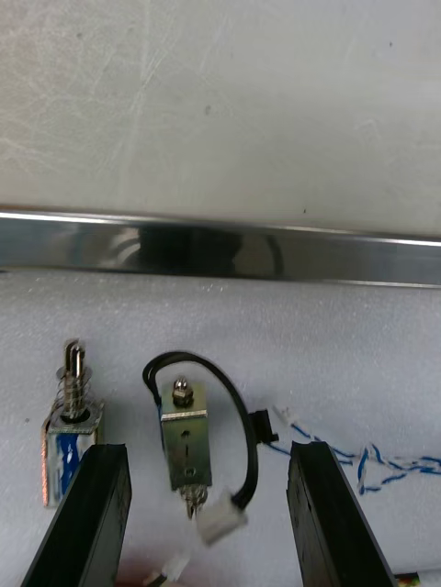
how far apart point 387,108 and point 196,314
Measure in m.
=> 0.079 meters
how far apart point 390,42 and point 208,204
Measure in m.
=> 0.064 meters
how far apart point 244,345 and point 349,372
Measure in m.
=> 0.039 meters
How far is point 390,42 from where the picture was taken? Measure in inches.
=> 3.7 inches
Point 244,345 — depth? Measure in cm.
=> 11.5 centimeters
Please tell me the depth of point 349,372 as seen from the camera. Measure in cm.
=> 12.4 centimeters
